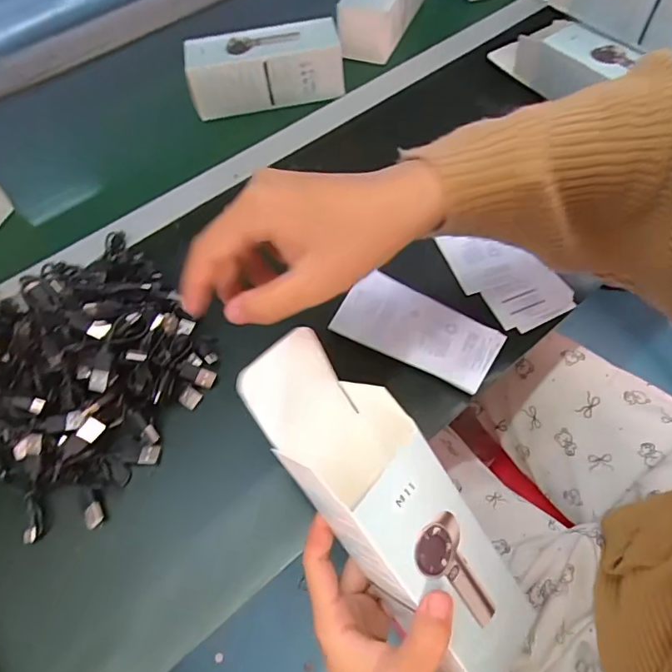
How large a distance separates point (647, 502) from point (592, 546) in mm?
58

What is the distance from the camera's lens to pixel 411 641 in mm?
235

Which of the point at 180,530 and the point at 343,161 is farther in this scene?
the point at 343,161

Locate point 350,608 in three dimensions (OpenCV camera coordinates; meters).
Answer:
(0.008, 0.161, 0.280)

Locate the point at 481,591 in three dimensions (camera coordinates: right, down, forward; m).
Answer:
(0.084, 0.147, 0.272)

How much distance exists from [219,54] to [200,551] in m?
0.472

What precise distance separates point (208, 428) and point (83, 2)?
55.8cm

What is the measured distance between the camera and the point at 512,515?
1.468 feet

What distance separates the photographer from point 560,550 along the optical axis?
0.405 meters

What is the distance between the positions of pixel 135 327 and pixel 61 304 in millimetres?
51

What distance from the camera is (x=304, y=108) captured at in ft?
1.718

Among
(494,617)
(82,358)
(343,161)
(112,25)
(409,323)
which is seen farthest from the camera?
(112,25)

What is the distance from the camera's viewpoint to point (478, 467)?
499 mm

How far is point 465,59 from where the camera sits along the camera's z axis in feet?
1.813

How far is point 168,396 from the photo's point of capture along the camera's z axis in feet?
1.155

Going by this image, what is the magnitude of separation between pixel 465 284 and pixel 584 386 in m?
0.197

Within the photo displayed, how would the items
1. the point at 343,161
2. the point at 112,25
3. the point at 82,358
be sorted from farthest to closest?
1. the point at 112,25
2. the point at 343,161
3. the point at 82,358

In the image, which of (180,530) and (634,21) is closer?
(180,530)

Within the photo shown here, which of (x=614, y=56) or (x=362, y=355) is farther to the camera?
(x=614, y=56)

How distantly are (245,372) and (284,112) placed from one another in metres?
0.382

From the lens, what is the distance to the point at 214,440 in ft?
1.154

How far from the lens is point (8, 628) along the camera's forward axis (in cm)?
29.5

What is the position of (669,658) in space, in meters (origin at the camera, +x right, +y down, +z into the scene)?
(0.224, 0.216, 0.315)
